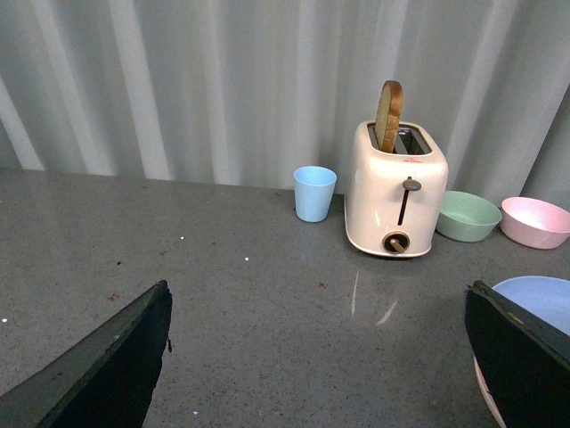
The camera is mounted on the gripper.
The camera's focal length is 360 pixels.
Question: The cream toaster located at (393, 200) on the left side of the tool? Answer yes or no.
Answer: No

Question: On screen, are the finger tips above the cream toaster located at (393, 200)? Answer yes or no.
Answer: No

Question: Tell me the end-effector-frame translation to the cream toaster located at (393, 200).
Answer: 14.4 centimeters to the right, 15.7 centimeters down, 36.8 centimeters forward

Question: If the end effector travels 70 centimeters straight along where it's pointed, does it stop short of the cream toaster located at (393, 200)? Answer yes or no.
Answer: No

